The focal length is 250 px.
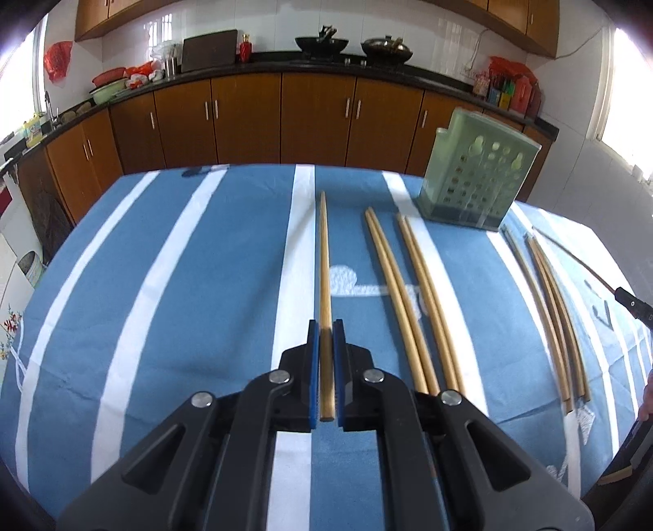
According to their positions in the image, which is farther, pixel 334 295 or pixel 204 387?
pixel 334 295

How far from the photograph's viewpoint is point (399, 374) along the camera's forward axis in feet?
0.517

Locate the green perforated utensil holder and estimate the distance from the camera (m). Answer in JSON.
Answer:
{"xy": [475, 179], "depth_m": 0.242}

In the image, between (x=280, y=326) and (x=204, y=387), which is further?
(x=280, y=326)

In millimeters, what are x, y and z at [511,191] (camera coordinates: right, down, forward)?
(239, -96, 247)

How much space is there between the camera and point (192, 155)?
4.036 feet

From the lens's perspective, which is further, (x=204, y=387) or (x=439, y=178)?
(x=439, y=178)

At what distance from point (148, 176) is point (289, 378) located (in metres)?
0.418

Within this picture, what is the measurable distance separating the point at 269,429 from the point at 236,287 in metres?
0.158

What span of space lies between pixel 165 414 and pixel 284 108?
1.341m

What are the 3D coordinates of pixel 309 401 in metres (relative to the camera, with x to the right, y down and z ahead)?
(-0.005, 0.038, 0.063)

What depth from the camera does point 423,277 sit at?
0.216 metres

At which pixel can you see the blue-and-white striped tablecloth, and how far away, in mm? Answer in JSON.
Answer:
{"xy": [163, 286], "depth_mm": 187}

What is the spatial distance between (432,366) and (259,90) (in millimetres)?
1342

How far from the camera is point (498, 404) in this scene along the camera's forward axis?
13.8 cm

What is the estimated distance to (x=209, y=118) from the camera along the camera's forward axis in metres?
1.079

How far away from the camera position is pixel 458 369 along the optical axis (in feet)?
0.518

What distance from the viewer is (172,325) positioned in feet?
0.538

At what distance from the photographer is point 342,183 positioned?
326 mm
